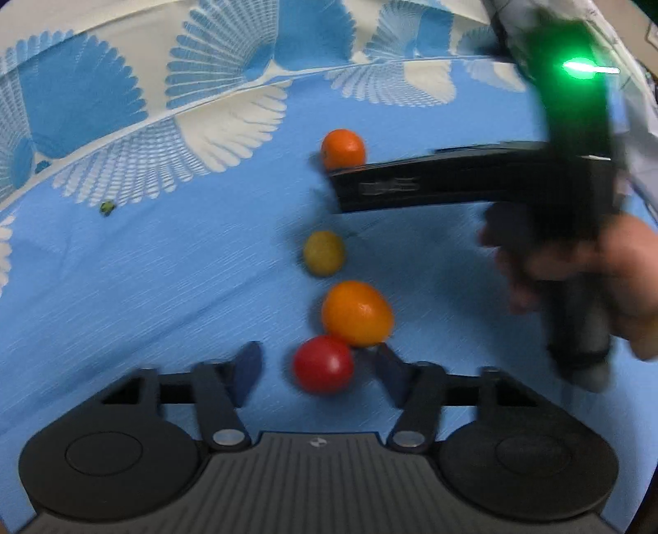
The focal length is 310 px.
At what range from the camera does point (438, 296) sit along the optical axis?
0.182m

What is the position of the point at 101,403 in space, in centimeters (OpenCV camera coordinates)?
(-6.0, 3.5, 6.2)

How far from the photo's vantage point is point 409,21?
36.7 cm

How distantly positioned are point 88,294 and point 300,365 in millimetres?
152

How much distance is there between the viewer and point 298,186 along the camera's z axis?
221 mm

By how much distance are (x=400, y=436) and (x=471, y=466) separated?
0.059ft

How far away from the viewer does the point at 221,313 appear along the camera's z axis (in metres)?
0.167

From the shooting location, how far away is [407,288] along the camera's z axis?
0.184 metres

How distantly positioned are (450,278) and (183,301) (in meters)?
0.169

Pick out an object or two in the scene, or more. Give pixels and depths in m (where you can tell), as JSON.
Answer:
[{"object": "blue sheet", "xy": [165, 287], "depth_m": 0.172}, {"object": "green light", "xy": [579, 68]}, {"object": "grey quilt", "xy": [642, 90]}]

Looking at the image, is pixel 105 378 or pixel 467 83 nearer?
pixel 105 378

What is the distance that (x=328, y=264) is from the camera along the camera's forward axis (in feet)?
0.581

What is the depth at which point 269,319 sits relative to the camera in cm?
16.8

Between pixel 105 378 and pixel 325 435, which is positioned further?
pixel 105 378

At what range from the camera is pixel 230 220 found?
0.201 metres

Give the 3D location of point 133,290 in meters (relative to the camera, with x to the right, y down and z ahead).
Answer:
(-0.120, 0.010, 0.168)

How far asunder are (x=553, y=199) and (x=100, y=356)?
24.4 centimetres

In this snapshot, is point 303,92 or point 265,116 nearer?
point 265,116
